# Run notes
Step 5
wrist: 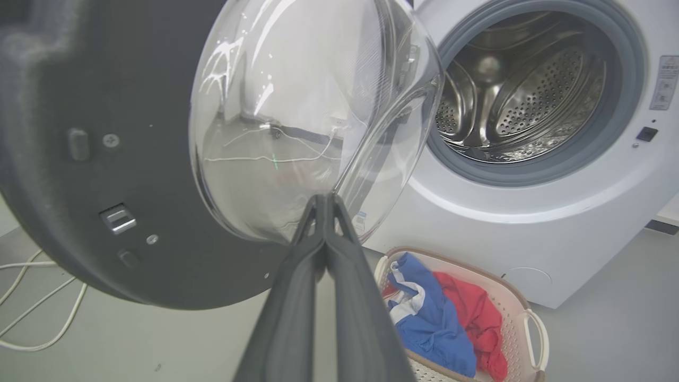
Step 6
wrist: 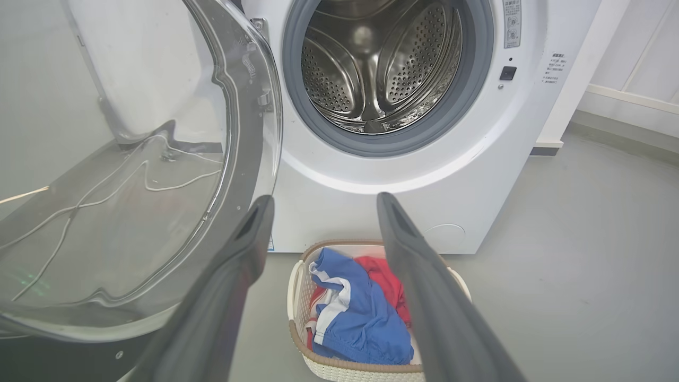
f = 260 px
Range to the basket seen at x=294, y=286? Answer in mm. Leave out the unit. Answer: 455
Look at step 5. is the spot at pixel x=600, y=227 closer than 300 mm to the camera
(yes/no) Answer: No.
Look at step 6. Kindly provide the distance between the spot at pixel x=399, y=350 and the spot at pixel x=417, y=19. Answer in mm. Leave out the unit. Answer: 746
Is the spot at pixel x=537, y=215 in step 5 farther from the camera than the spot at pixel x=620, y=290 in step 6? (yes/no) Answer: No.
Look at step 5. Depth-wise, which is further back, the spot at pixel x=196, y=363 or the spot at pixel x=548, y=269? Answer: spot at pixel x=548, y=269
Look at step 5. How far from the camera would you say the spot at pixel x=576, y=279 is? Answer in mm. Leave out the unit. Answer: 564
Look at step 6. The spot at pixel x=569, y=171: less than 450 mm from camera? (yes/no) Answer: No.
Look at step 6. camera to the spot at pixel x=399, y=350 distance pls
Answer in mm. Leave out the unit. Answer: 405
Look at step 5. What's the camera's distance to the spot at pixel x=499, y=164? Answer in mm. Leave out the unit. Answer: 534
